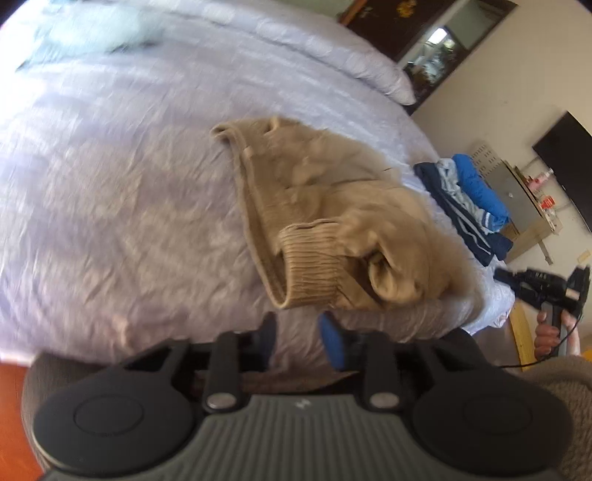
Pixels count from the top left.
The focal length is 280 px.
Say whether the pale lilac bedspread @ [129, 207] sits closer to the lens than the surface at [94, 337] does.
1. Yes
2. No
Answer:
2. No
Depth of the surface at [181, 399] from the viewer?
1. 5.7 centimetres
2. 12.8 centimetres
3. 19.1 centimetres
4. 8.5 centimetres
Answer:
1. 5.7 centimetres
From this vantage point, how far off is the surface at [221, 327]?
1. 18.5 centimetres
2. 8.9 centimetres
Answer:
1. 18.5 centimetres
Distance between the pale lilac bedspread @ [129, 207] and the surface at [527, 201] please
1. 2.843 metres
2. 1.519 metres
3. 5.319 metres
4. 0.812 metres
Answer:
2. 1.519 metres
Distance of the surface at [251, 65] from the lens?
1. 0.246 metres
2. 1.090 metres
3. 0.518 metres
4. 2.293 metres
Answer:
3. 0.518 metres
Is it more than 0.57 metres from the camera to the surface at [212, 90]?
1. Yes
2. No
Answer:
2. No
